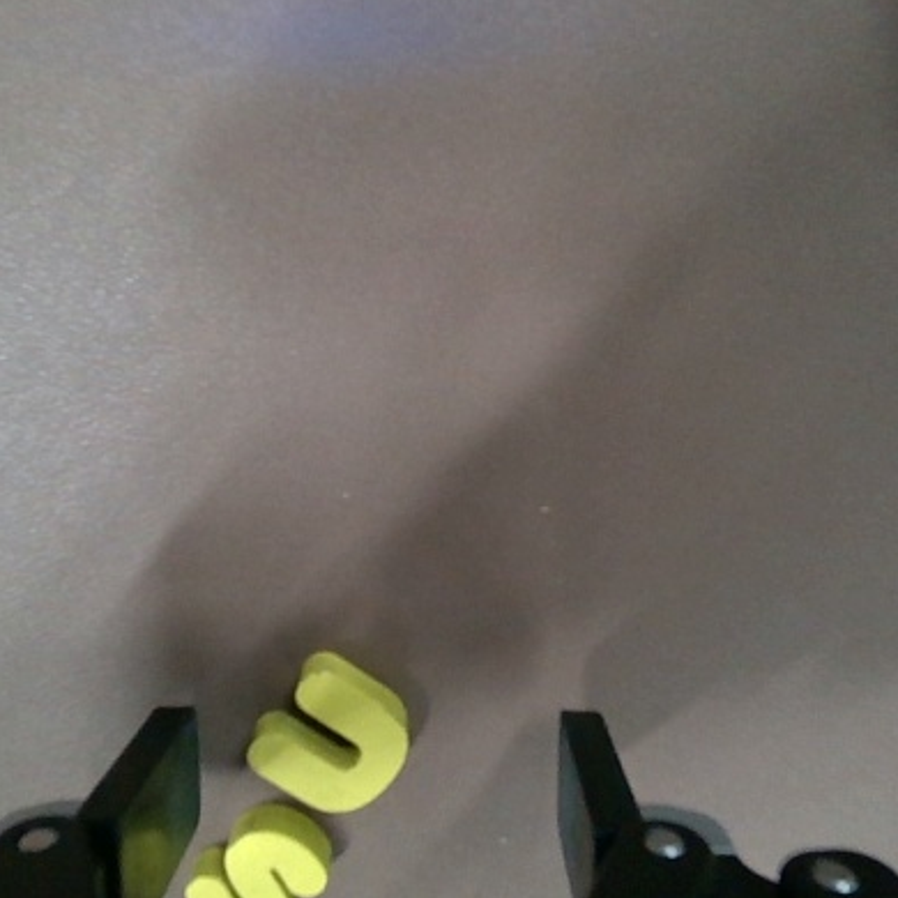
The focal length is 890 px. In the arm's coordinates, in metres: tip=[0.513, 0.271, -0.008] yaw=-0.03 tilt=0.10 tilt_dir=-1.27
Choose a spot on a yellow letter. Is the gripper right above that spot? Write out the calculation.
Yellow letter: at (337, 779)
Spot straight below the gripper: (384, 751)
Gap right in the image ≈ -0.008 m
Gap up in the image ≈ 0.001 m
Image right, in the arm's axes = (cos(yaw), sin(yaw)) = (cos(-0.03), sin(-0.03)) = (1.000, -0.030)
Image up, in the arm's axes = (-sin(yaw), cos(yaw)) = (0.030, 1.000)
Move = gap right * image right + gap up * image up = -0.008 * (1.000, -0.030) + 0.001 * (0.030, 1.000) = (-0.008, 0.001) m
Target = tip + move = (0.513, 0.271) + (-0.008, 0.001) = (0.505, 0.272) m
Distance to move = sqrt((-0.008)^2 + 0.001^2) = 0.008 m
Lined up (within 0.02 m)? 0.008 < 0.02, so yes
